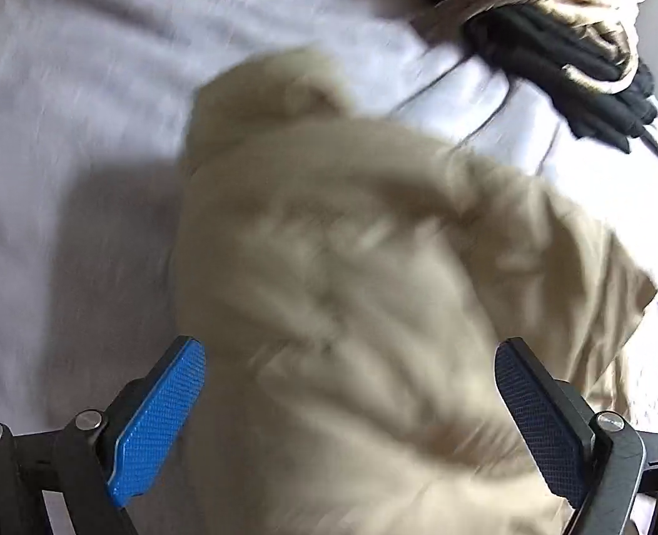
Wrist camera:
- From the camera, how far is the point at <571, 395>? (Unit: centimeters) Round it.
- The estimated depth of the point at <571, 395> from the camera is 8 centimeters.
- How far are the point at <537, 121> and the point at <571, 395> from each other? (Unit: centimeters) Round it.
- The actual distance between the point at <537, 121> and the point at <571, 395> is close to 46 centimeters.
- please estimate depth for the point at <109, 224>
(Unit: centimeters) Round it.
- The depth of the point at <109, 224> is 26 centimeters.
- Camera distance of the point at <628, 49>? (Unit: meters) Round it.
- Seen from the camera, the point at <628, 49> lies at a depth of 0.43 meters.
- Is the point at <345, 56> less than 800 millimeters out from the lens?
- yes
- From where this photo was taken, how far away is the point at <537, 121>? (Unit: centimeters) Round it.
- The point at <537, 121> has a depth from the camera of 43 centimeters.
